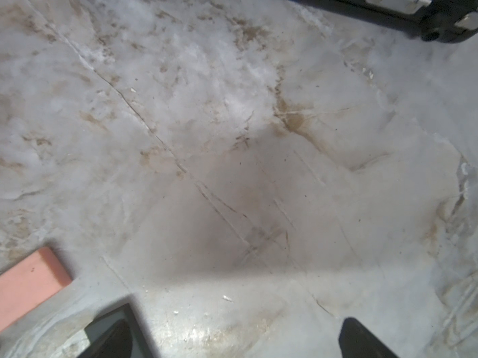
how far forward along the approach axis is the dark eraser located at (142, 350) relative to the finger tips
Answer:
2.1 centimetres
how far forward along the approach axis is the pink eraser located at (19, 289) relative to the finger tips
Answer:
3.0 centimetres
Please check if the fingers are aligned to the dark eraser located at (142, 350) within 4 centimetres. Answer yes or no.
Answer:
no
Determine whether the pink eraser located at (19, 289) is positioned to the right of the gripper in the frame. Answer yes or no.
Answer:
no
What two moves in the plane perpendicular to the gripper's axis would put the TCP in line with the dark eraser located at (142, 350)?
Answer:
5.7 centimetres left; 4.5 centimetres down
